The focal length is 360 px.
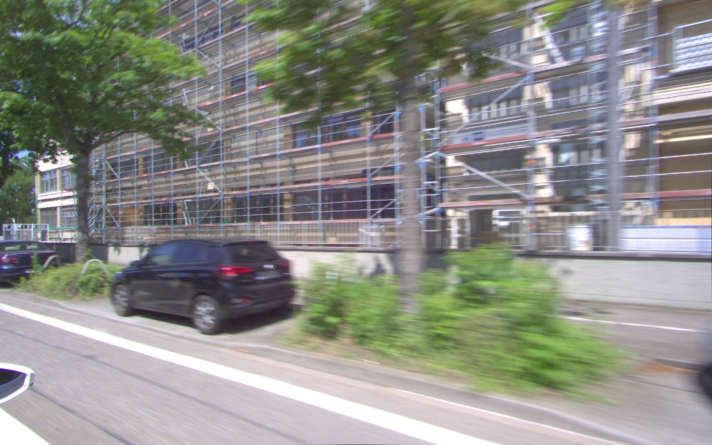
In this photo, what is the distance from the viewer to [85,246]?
1016 cm

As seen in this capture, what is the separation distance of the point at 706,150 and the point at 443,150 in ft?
24.7

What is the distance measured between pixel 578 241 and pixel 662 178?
512 centimetres

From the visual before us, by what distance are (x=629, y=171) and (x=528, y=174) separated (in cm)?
282

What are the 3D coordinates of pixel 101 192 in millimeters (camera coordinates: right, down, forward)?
(-25716, -3538, 36677)

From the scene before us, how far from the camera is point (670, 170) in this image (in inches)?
434

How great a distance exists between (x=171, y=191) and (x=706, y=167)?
31.9 metres

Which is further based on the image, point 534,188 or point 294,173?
point 294,173

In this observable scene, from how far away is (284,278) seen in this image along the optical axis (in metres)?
6.39

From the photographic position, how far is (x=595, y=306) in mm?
6804

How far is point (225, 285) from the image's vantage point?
17.7 ft

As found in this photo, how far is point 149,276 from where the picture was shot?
6590 millimetres

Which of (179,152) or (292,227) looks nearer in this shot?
(179,152)

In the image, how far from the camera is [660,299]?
643 cm

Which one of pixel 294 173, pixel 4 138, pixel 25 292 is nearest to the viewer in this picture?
pixel 25 292

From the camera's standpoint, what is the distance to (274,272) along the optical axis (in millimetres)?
6272

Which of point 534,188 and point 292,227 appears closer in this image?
point 534,188

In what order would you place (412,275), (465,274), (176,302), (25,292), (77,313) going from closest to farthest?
(465,274)
(412,275)
(176,302)
(77,313)
(25,292)

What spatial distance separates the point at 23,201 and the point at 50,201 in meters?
31.5

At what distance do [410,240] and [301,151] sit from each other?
17.1 meters

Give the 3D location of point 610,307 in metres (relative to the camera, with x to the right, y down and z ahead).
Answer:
(4.65, 1.38, 6.65)

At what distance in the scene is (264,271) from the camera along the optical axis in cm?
612

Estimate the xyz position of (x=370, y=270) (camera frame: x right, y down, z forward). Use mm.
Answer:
(365, 1045, 9536)
